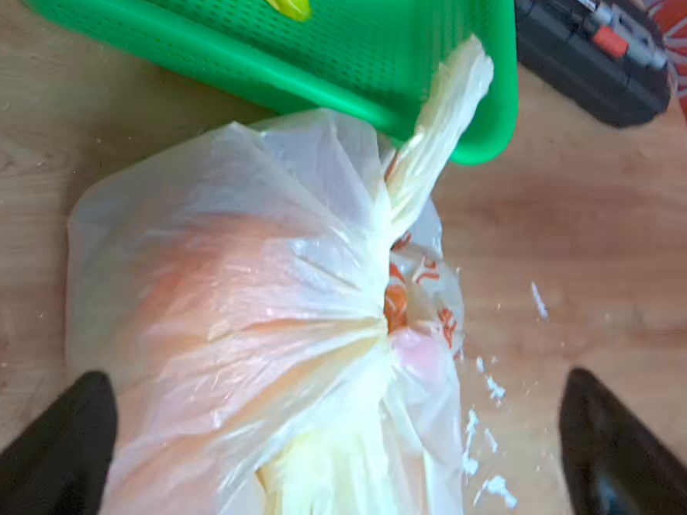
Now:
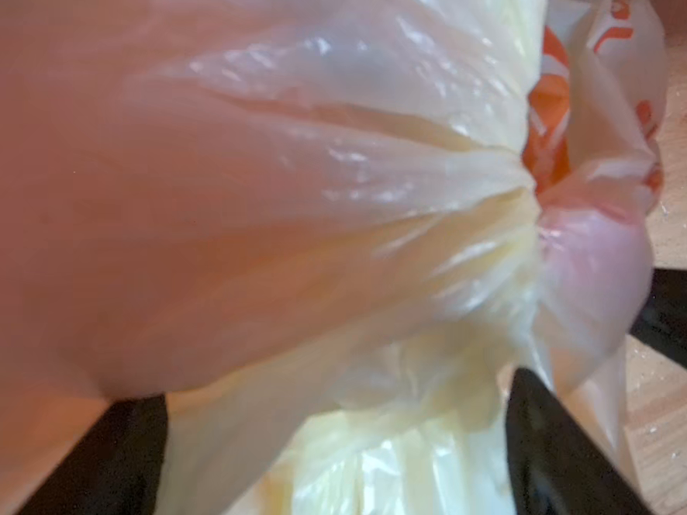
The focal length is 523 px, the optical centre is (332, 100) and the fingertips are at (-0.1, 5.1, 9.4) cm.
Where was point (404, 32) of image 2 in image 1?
[341, 247]
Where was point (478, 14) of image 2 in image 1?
[364, 250]
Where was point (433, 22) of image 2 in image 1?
[349, 248]
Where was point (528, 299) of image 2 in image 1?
[388, 366]
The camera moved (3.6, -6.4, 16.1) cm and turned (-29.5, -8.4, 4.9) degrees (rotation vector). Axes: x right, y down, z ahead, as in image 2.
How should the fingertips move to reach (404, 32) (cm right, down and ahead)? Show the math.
Match in image 1: (341, 247)
Lens distortion: small, but non-square pixels can throw off triangulation
Estimated depth: about 8.3 cm
Right of the camera = (x - centre x) * depth / focal length = (404 - 332) * 8.3 / 523 = 1.1 cm
Down from the camera = (y - centre y) * depth / focal length = (32 - 100) * 8.3 / 523 = -1.1 cm
From the fingertips = (right, down, depth) - fingertips = (1.1, -1.1, 8.3) - (-0.1, 5.1, 9.4) = (1.2, -6.2, -1.1) cm
Between the fingers? no
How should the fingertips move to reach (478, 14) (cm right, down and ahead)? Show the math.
Match in image 1: (364, 250)
Lens distortion: small, but non-square pixels can throw off triangulation
Estimated depth: about 8.7 cm
Right of the camera = (x - centre x) * depth / focal length = (478 - 332) * 8.7 / 523 = 2.4 cm
Down from the camera = (y - centre y) * depth / focal length = (14 - 100) * 8.7 / 523 = -1.4 cm
From the fingertips = (right, down, depth) - fingertips = (2.4, -1.4, 8.7) - (-0.1, 5.1, 9.4) = (2.5, -6.5, -0.7) cm
Between the fingers? no
